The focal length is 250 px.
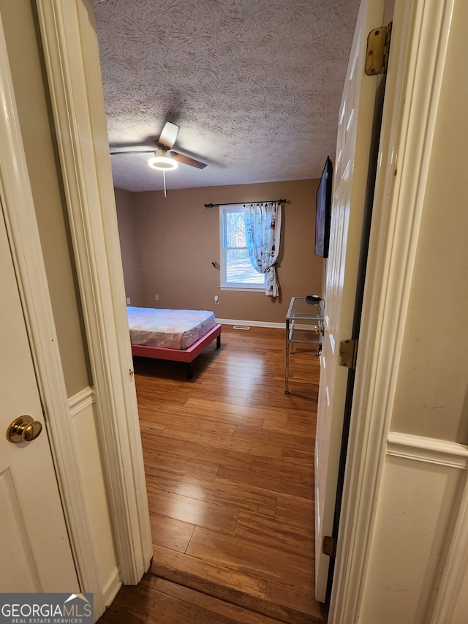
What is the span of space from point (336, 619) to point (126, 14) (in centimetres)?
264

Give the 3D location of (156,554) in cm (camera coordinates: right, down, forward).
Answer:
(-38, 120, 124)

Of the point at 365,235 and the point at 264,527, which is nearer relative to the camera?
the point at 365,235

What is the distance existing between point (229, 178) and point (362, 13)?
3.53 metres

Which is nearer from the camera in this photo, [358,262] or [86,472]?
[358,262]

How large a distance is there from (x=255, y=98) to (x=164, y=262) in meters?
3.62

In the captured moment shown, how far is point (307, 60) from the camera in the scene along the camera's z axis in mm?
1442

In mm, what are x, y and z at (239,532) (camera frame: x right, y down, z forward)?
(29, 1178, 1340)

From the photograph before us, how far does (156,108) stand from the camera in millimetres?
1945

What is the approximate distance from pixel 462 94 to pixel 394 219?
0.27 meters

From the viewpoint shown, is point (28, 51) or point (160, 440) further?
point (160, 440)

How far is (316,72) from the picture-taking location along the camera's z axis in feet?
5.04

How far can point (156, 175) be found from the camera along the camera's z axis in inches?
148

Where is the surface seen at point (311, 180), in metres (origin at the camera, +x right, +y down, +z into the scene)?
(1.21, -2.07, 3.95)

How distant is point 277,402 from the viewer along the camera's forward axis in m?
2.43

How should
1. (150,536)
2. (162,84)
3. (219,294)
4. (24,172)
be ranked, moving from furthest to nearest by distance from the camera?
(219,294) > (162,84) > (150,536) > (24,172)

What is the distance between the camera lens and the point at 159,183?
4.27 meters

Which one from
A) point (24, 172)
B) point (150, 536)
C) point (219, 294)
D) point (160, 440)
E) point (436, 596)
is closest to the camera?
point (24, 172)

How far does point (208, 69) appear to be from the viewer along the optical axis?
4.93 ft

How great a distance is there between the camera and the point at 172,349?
9.54 feet

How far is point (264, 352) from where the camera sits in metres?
3.60

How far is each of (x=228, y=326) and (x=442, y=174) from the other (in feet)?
14.1

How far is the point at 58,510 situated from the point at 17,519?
0.13 meters
